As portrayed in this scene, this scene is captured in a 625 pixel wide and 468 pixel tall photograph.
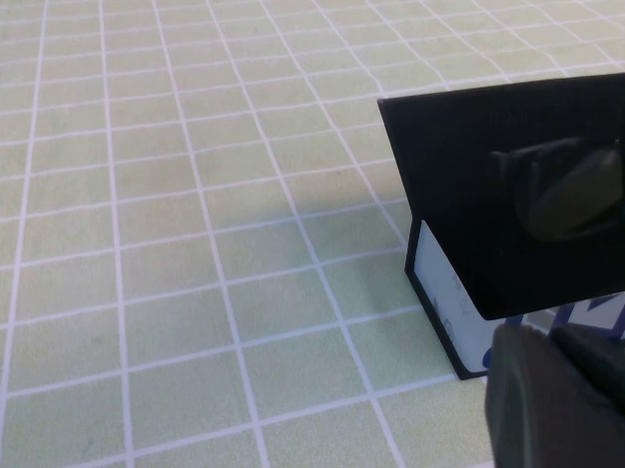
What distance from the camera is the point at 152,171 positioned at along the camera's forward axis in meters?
0.365

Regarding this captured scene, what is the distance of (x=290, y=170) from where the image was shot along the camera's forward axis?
1.208 feet

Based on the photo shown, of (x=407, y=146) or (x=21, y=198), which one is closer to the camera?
(x=407, y=146)

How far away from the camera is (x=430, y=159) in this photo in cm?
25.3

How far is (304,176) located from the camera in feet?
1.195

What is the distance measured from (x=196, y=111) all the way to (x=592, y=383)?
36.7 centimetres

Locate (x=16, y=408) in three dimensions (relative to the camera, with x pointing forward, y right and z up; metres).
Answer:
(0.243, -0.119, -0.071)

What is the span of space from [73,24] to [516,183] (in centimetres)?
42.9

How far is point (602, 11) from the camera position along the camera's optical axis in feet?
1.857

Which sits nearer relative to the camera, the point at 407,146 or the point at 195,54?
the point at 407,146

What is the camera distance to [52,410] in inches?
9.55

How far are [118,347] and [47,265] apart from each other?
0.227 ft

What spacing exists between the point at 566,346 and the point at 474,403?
0.158m

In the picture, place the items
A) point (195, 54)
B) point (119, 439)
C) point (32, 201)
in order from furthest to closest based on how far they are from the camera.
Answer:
point (195, 54) > point (32, 201) > point (119, 439)

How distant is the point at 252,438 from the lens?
23.4 cm

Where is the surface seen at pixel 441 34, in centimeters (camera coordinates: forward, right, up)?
(52.1, 11.0, 17.0)

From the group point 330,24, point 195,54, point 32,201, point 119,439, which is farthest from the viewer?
point 330,24

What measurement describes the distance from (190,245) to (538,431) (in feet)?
0.855

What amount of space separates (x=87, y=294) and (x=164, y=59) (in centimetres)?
24.9

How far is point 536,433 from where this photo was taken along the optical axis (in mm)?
72

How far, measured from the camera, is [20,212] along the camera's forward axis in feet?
1.099

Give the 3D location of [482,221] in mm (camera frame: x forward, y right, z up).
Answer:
(252, 71, 5)

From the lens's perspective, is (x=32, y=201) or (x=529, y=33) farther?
(x=529, y=33)
